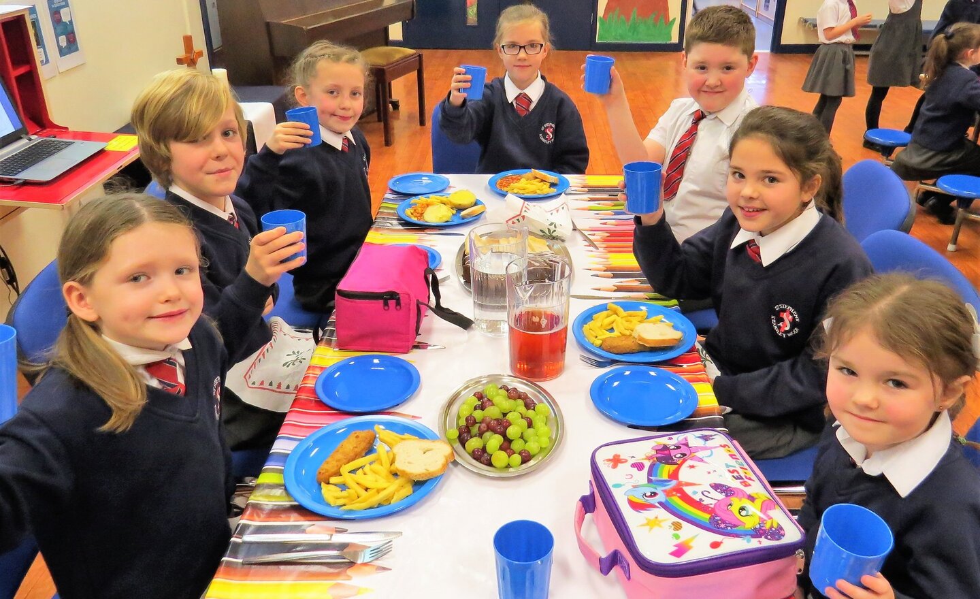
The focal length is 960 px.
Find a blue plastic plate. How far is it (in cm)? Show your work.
Pixel: (323, 449)
Edges: (284, 476), (437, 438)
Size in the image = √((437 - 284)² + (476 - 438)²) = 158 px
True size ≈ 20.8 cm
Distance = focal length · true size / size in the image = 960 · 20.8 / 158 = 126.4 cm
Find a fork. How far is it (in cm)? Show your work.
Pixel: (327, 556)
Edges: (242, 561), (389, 550)
Size in the image = √((389 - 242)² + (561 - 550)²) = 147 px
True size ≈ 17.3 cm
Distance = focal length · true size / size in the image = 960 · 17.3 / 147 = 113.0 cm
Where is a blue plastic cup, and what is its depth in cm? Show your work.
Pixel: (848, 545)
Edges: (814, 587), (875, 514)
Size in the image = √((875 - 814)² + (587 - 514)²) = 95 px
True size ≈ 10.0 cm
Distance = focal length · true size / size in the image = 960 · 10.0 / 95 = 101.1 cm
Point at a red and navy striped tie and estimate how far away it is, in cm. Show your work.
Pixel: (680, 158)
Edges: (663, 200), (699, 110)
Size in the image = √((699 - 663)² + (200 - 110)²) = 97 px
True size ≈ 22.0 cm
Distance = focal length · true size / size in the image = 960 · 22.0 / 97 = 217.7 cm
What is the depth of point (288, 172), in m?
2.101
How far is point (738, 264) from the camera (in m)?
1.705
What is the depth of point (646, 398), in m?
1.406
